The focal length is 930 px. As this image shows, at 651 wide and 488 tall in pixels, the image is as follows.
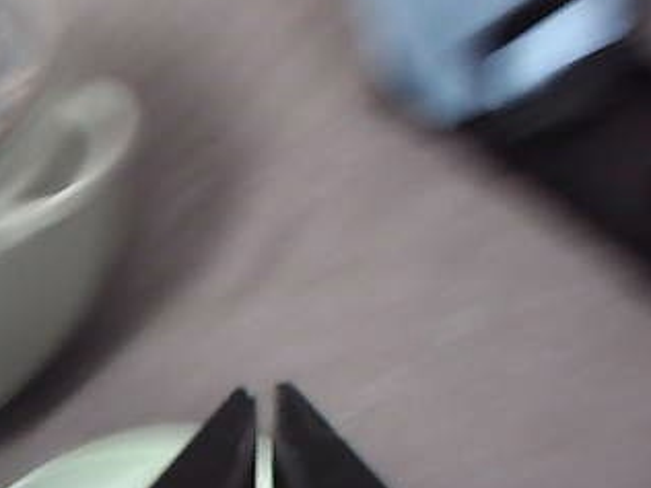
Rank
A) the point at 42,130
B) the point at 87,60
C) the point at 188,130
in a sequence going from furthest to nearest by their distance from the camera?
the point at 87,60, the point at 188,130, the point at 42,130

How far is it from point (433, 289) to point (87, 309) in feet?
0.563

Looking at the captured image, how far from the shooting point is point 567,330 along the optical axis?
434 millimetres

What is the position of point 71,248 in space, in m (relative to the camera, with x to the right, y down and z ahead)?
(-0.108, 0.002, 0.391)

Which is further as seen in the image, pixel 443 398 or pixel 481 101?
pixel 481 101

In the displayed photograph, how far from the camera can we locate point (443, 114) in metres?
0.499

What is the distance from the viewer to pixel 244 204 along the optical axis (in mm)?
499

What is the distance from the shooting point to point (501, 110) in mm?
483

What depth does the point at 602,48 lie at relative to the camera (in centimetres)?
51.8

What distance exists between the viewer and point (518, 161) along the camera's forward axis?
0.476 metres

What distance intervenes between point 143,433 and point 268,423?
12.53 inches

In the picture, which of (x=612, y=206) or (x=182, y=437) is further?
(x=612, y=206)

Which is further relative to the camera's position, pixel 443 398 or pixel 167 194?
pixel 167 194

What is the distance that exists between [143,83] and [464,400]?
0.287 meters

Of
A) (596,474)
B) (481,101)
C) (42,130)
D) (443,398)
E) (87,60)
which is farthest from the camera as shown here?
(87,60)

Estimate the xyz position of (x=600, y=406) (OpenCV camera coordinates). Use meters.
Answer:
(0.116, 0.069, 0.410)

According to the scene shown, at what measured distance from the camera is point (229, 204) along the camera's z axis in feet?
1.641

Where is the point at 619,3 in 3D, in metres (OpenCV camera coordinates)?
(0.158, -0.131, 0.511)

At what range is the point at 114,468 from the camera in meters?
0.384

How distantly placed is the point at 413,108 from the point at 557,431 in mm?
210

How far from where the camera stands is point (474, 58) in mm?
485

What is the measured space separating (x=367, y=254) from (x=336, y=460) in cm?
36.8

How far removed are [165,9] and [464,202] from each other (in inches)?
10.28
